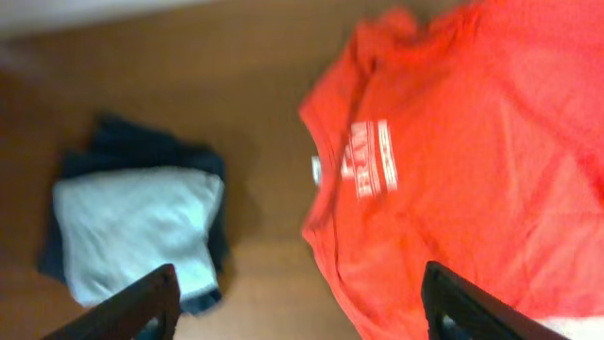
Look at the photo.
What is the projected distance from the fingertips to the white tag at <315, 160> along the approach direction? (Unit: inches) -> 14.0 in along the approach axis.
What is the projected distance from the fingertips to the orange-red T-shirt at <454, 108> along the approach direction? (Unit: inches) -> 14.7 in along the approach axis.
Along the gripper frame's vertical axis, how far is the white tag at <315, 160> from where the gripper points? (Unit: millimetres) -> The gripper's vertical error to the white tag at <315, 160>, expressed in its own frame, is 119 mm down.
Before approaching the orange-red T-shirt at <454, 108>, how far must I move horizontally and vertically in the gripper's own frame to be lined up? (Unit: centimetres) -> It's 22.2 cm right and 4.3 cm down in the gripper's frame.
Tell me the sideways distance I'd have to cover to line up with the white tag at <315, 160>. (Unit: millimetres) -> Just about 19 mm right.
